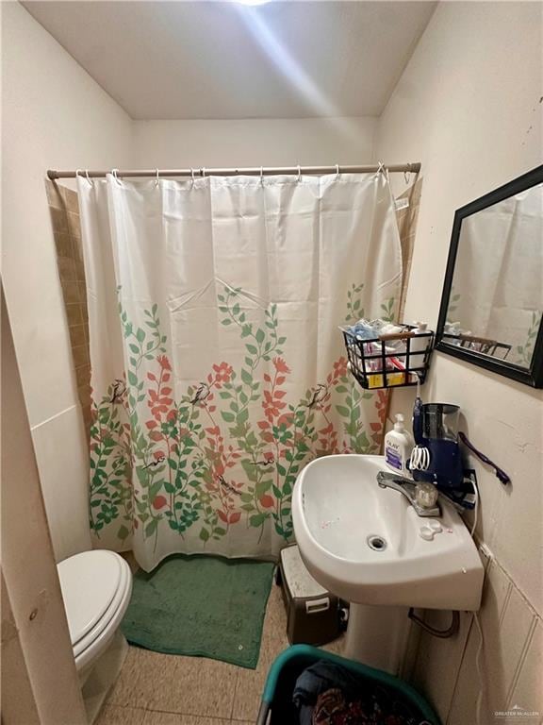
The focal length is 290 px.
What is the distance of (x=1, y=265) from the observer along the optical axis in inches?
37.4

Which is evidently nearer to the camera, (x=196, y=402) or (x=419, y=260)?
(x=419, y=260)

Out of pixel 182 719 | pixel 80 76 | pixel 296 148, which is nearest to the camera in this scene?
pixel 182 719

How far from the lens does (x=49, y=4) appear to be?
962 mm

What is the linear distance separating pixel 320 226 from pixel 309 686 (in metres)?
1.52

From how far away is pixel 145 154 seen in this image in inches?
63.0

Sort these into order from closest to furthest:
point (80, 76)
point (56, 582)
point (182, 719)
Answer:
point (56, 582)
point (182, 719)
point (80, 76)

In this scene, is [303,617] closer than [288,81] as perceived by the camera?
Yes

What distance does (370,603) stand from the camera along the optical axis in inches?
25.9

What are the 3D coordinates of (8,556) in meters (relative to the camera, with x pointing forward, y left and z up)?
(0.35, 0.31, -0.23)

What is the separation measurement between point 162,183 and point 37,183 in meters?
0.45

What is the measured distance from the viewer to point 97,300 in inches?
48.8

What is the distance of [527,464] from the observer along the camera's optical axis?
57 centimetres

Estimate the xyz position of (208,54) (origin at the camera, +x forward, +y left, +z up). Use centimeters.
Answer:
(114, 25, 121)

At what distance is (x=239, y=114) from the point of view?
151cm

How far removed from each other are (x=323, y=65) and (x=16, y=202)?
1294 mm

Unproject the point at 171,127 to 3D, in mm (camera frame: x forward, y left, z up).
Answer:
(1570, 542, 1265)

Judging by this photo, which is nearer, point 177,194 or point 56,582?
point 56,582

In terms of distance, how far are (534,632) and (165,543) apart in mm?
1426

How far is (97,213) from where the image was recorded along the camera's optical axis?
3.96 ft

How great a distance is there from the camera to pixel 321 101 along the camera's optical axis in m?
1.42

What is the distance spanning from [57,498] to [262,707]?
1.03 m

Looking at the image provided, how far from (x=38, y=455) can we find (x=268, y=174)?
1.41 metres
